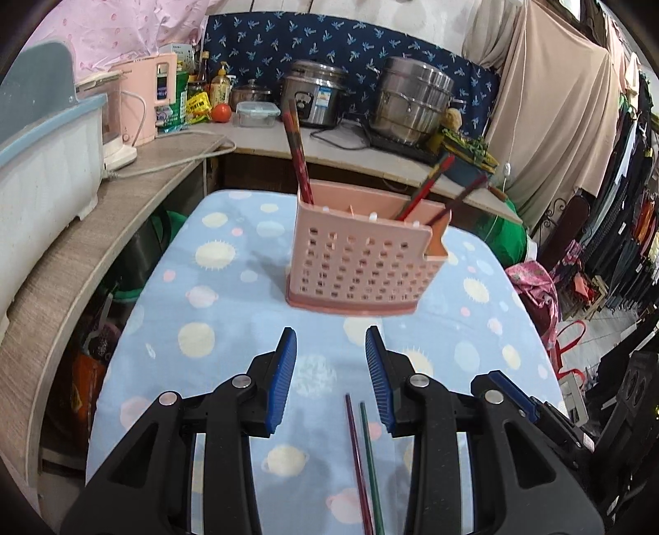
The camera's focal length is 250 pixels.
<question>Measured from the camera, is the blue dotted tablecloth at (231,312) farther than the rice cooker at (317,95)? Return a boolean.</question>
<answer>false</answer>
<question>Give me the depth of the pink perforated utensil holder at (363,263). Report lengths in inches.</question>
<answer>Its depth is about 10.7 in.</answer>
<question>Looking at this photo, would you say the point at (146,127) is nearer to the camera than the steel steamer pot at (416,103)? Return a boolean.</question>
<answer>true</answer>
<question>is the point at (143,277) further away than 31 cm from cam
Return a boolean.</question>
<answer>true</answer>
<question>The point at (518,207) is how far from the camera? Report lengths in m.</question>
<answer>Maybe 1.180 m.</answer>
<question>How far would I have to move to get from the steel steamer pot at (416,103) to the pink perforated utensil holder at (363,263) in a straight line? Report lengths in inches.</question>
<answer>Close to 28.8 in.</answer>
